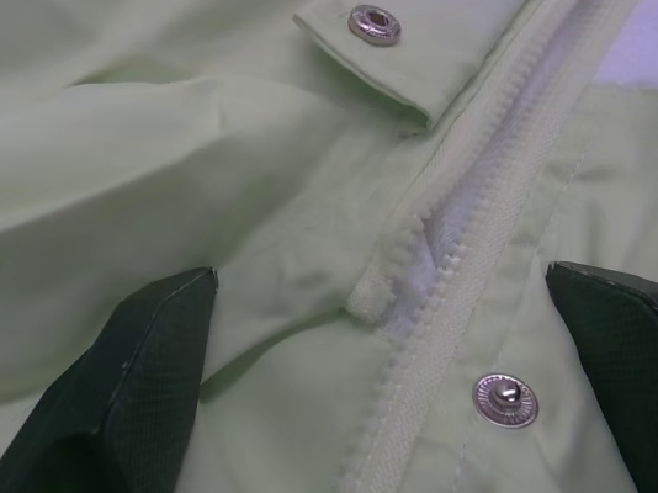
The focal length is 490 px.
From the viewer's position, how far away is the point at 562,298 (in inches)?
3.87

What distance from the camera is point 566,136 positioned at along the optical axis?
11.7 centimetres

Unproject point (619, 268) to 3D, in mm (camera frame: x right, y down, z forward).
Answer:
(63, 5, 104)

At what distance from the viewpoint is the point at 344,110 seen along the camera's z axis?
0.113 metres

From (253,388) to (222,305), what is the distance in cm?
1.8

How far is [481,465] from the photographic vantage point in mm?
80

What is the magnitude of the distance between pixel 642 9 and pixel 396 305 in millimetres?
117

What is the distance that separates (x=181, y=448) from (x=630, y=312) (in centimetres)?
7.8

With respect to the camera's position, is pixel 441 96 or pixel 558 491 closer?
pixel 558 491

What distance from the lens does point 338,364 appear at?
9.1cm

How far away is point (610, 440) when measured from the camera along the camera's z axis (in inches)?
3.34

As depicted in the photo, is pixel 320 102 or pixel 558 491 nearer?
pixel 558 491

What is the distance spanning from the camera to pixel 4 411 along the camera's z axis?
0.084m

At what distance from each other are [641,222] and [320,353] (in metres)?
0.078

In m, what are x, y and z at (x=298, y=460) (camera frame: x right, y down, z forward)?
(-0.005, 0.037, 0.084)

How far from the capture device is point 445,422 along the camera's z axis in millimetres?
84

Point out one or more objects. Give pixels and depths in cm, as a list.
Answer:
- white zipper (475,234): 10.3 cm
